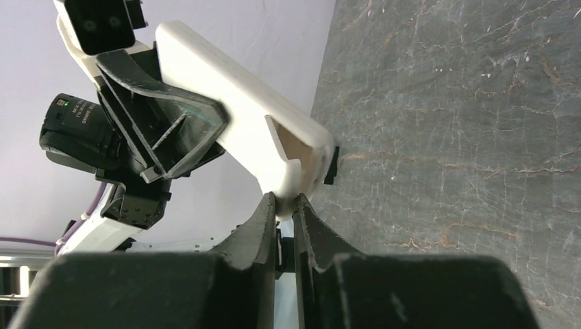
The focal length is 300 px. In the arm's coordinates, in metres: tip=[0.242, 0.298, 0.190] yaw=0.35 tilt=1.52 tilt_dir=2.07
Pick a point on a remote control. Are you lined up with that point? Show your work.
Remote control: at (225, 103)
Going straight down, the gripper lands at: (540, 232)
Offset right in the image ≈ 0.005 m (measured in the arm's xy plane; from this camera angle, the point appears left of the landing spot)
Offset up in the image ≈ 0.048 m
Image right, in the arm's axes = (cos(yaw), sin(yaw)) = (cos(0.35), sin(0.35)) = (0.939, 0.343)
Image up, in the arm's axes = (-sin(yaw), cos(yaw)) = (-0.343, 0.939)
Move = offset right · image right + offset up · image up = 0.005 · (0.939, 0.343) + 0.048 · (-0.343, 0.939) = (-0.012, 0.047) m
Goal = tip + move = (0.242, 0.298) + (-0.012, 0.047) = (0.230, 0.345) m
Length of the move = √((-0.012)² + 0.047²) = 0.049 m
Lined up (within 0.02 m)? 0.049 ≥ 0.02, so no
